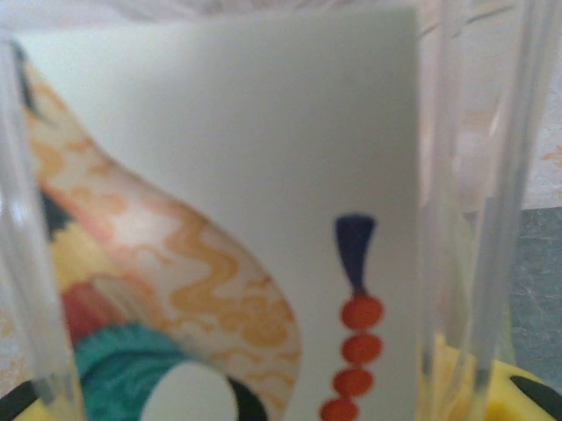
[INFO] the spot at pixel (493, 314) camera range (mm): 366
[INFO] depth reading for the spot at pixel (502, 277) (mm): 385
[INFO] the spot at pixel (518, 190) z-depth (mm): 391
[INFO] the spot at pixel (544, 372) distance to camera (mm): 334
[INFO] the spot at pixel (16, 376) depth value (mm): 573
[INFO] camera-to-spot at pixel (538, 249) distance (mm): 395
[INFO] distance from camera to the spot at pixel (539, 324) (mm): 356
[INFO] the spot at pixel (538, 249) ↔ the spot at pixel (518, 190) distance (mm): 73
